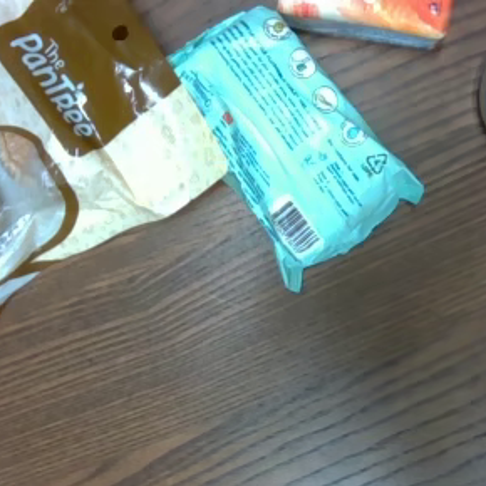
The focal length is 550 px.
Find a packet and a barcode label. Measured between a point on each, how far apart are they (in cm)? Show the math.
Packet: at (320, 183), depth ≈ 25.1 cm
Barcode label: at (295, 228), depth ≈ 25.9 cm
Gap across the image ≈ 2.3 cm
Depth gap = 25.9 - 25.1 = 0.8 cm
Total distance = sqrt(gap across the image^2 + depth gap^2) = sqrt(2.3^2 + 0.8^2) = 2.4 cm
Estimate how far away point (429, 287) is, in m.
0.275
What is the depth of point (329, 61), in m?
0.263
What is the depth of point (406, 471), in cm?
29.3
